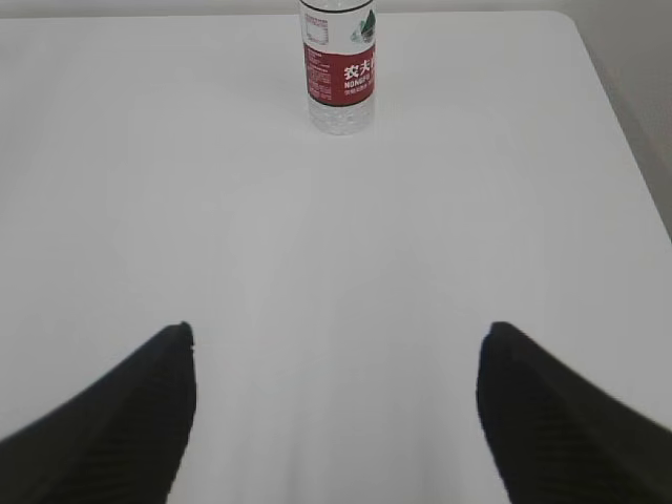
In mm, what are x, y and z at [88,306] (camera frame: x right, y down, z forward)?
(-184, 54, 382)

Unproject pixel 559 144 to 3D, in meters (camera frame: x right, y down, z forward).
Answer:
(0.201, -0.081, 0.472)

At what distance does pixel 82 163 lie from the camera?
1.557 ft

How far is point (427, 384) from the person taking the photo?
0.337 meters

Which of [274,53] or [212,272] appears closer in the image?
[212,272]

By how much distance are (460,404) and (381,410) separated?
0.050m

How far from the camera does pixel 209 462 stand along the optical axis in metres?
0.312

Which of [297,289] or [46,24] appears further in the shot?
[46,24]

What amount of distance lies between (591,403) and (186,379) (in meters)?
0.075

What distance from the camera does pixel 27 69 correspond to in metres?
0.568

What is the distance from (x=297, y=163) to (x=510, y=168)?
0.622ft

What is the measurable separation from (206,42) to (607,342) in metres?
0.503

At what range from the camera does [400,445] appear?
315 mm

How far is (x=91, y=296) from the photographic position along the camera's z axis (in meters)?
0.387

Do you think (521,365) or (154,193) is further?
(154,193)

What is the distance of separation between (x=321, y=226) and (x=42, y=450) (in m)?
0.355

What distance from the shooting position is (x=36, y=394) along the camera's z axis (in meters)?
0.342

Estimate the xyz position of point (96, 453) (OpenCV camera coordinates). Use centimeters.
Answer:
(-3.4, 3.1, 7.2)

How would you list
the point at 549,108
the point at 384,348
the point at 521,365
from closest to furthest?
the point at 521,365
the point at 384,348
the point at 549,108

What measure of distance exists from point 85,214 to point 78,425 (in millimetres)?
404

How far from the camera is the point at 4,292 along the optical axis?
0.391 metres

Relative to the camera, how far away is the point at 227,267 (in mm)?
400

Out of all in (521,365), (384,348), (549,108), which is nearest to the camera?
(521,365)
